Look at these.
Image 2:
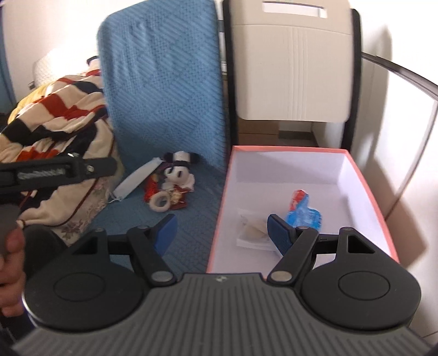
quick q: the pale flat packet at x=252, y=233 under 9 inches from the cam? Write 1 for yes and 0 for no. 0
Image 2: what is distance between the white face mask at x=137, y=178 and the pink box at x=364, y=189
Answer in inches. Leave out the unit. 23
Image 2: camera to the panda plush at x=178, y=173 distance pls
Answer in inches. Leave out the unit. 21
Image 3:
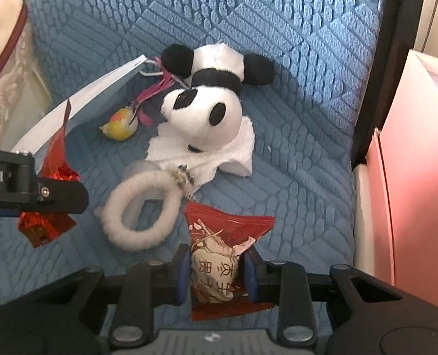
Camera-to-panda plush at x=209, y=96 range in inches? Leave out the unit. 8
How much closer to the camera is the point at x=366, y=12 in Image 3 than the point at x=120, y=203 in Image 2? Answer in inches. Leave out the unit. 14
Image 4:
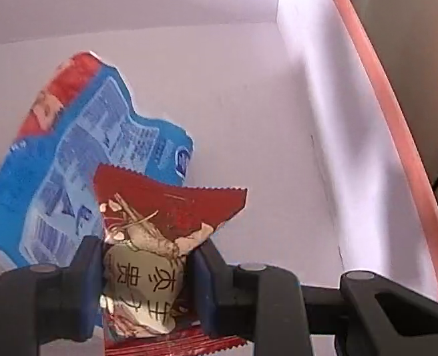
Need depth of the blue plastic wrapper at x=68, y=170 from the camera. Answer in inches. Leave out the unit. 10
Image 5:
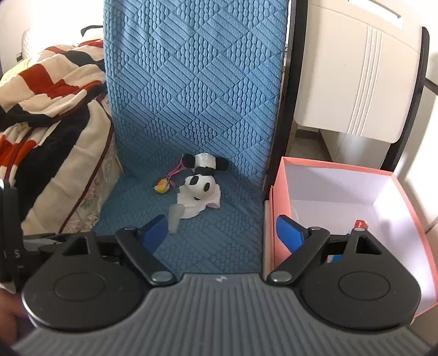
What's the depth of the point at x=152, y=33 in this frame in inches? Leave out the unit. 12
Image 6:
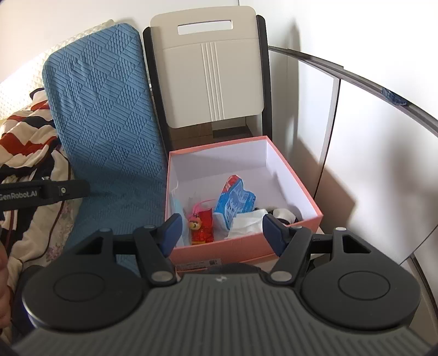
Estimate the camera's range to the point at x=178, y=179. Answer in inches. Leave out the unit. 26
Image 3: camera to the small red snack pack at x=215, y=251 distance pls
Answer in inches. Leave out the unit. 5
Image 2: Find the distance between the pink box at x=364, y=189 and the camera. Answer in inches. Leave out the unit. 14
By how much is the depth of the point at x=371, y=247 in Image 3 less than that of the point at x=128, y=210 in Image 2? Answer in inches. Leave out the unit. 12
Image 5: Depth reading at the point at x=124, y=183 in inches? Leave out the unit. 19
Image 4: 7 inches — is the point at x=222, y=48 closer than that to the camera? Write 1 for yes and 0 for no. 0
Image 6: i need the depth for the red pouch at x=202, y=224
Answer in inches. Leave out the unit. 19
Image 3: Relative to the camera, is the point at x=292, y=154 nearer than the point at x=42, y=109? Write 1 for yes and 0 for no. 1
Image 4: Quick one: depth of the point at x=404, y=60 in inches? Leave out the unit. 18
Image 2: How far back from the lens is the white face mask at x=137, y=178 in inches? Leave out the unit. 22
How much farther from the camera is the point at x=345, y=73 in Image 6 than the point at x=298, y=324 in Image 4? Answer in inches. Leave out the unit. 11
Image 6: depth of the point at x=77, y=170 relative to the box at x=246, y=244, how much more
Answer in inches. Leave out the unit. 9
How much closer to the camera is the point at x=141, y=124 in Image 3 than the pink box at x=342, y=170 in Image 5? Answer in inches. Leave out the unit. 3
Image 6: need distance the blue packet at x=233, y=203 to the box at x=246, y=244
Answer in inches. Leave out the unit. 6
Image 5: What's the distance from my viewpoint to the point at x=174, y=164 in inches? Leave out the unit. 19
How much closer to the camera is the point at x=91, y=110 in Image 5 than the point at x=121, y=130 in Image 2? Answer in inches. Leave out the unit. 7
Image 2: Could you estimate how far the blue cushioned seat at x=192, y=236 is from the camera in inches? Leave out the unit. 17
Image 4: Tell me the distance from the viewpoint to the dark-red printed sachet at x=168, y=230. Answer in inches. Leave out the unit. 5
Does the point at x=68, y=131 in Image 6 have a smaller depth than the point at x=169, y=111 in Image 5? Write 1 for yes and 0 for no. 0
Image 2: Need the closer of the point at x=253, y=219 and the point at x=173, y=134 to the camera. point at x=253, y=219
